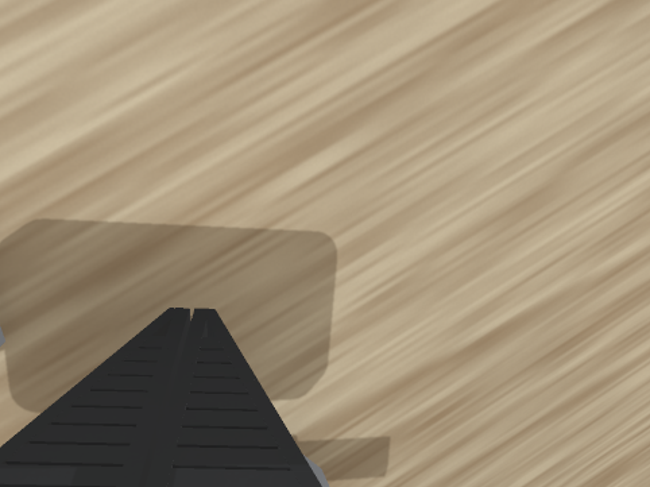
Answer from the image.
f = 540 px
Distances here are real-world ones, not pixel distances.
Straight-line distance, the point at (318, 234) to the point at (321, 410): 5.7 cm.
distance from the point at (428, 374) to the point at (163, 443) is roughly 10.2 cm
The depth of the point at (318, 234) is 13.9 cm.
As the crow flies, the point at (426, 290) to the point at (26, 143) is 11.0 cm.
In this image, the depth of the point at (426, 290) is roughly 15.9 cm.
The depth at the point at (428, 374) is 17.2 cm.
